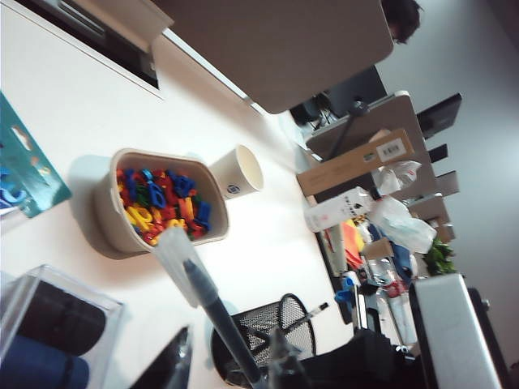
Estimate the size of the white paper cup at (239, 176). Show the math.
Physical size: about 6.1 cm
Edge pixels: (228, 153), (247, 193)
Size in the image = sqrt((247 - 228)^2 + (193 - 153)^2) = 44 px
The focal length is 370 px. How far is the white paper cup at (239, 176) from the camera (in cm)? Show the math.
Depth = focal length * physical size / size in the image = 370 * 6.1 / 44 = 51.3 cm
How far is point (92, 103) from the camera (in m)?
0.422
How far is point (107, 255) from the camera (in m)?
0.360
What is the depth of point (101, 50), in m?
0.475
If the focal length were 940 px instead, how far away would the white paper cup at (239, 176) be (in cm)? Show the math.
Depth = focal length * physical size / size in the image = 940 * 6.1 / 44 = 130.3 cm
